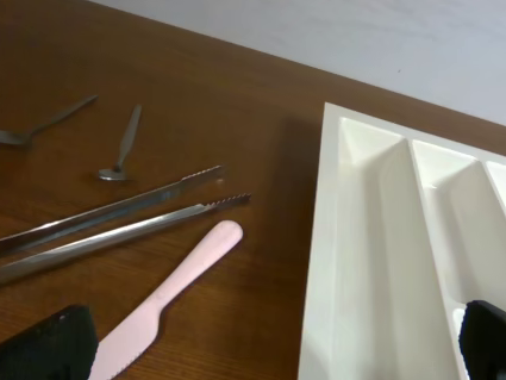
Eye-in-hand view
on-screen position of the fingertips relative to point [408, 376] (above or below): above
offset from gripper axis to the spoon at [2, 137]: left: 23.4 cm and down: 3.2 cm
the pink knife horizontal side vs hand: left
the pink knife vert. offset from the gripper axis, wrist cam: down: 10.7 cm
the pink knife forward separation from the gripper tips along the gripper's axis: 9.0 cm
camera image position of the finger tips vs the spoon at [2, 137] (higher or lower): lower
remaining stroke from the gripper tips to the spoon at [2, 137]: 23.6 cm
